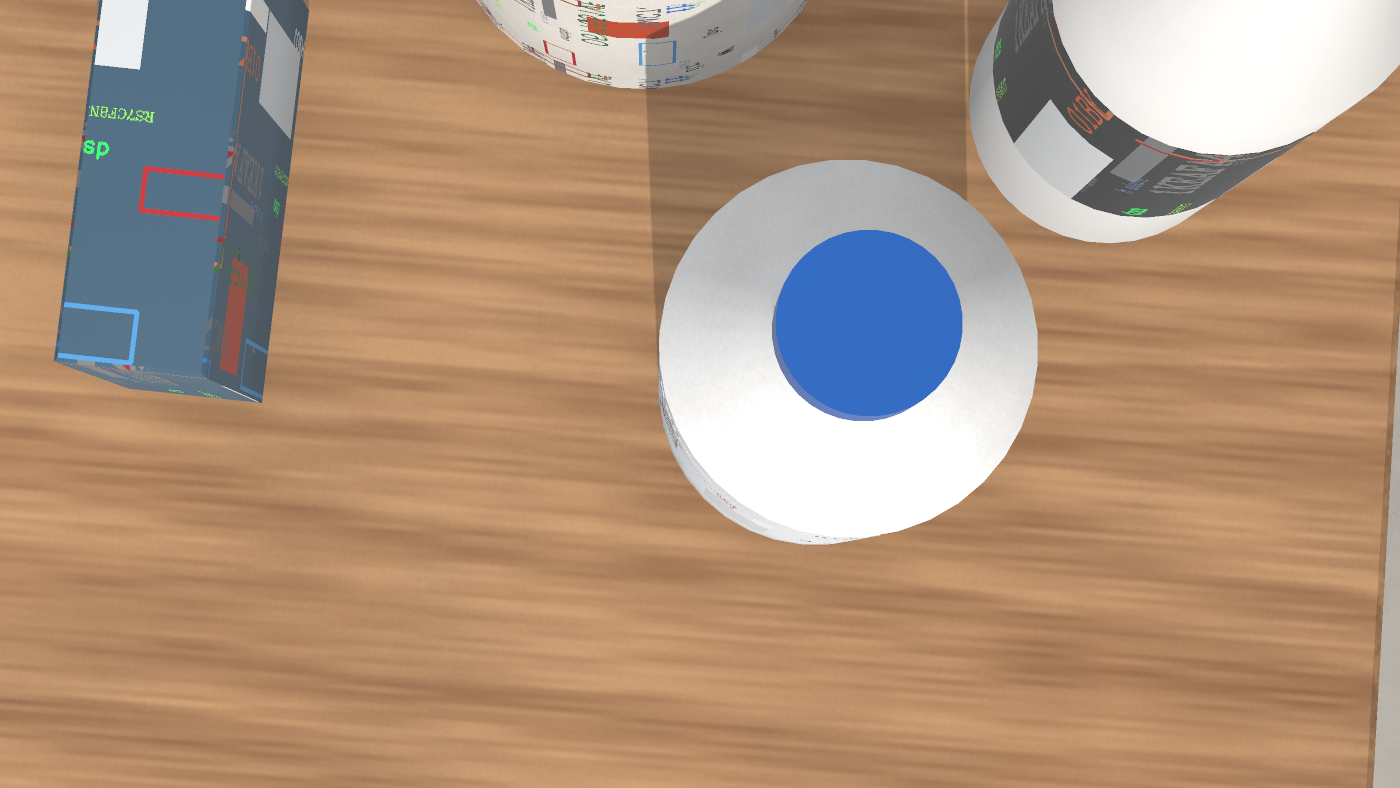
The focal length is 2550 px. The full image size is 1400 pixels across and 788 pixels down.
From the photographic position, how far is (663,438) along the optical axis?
547mm

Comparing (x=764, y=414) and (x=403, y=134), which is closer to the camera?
(x=764, y=414)

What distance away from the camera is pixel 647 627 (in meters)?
0.54

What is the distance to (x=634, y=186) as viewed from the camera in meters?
0.55

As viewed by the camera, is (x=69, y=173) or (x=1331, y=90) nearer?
(x=1331, y=90)

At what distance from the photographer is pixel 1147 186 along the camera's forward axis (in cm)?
47.6

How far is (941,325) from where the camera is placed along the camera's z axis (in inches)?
16.03

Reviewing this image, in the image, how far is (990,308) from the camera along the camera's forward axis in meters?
0.44

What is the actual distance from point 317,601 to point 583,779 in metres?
0.07

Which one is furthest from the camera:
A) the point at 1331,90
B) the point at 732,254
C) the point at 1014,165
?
the point at 1014,165

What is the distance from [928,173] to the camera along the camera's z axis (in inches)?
21.74

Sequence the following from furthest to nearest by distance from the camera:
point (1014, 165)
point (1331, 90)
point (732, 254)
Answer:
point (1014, 165) → point (732, 254) → point (1331, 90)

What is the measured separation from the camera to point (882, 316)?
1.335 ft

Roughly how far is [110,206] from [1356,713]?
0.918 feet

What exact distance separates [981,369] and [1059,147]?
6.8 centimetres

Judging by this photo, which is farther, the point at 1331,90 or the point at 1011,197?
the point at 1011,197

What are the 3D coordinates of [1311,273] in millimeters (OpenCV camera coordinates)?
(133, -26, 552)

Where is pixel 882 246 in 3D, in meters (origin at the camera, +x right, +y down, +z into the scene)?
(0.029, -0.024, 0.408)

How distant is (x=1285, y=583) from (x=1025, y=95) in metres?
0.13

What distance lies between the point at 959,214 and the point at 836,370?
0.180 ft

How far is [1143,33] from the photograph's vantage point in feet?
1.33

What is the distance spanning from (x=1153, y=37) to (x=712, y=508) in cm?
17.8

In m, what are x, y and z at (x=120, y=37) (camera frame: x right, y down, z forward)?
(-0.109, -0.067, 0.481)
